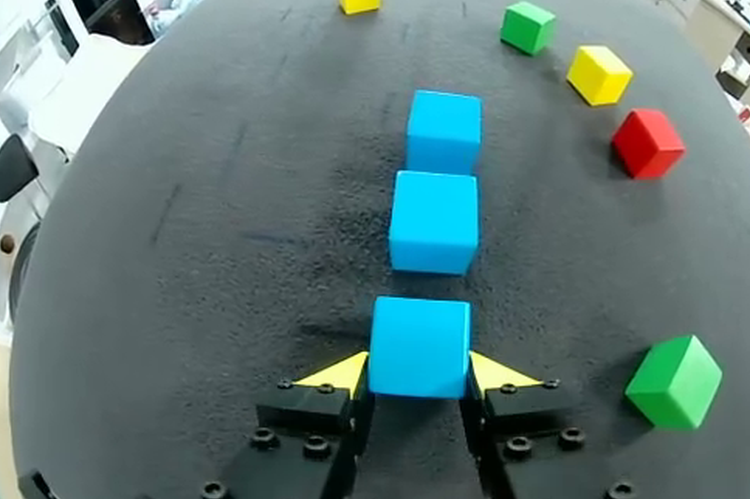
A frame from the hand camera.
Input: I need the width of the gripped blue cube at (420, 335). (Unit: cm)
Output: 2.9 cm.
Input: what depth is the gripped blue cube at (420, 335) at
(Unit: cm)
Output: 9.4 cm.
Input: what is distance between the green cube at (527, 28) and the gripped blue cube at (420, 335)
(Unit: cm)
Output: 22.0 cm.
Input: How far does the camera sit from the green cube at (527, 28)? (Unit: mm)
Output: 194 mm.
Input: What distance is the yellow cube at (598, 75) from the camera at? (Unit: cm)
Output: 17.0 cm.
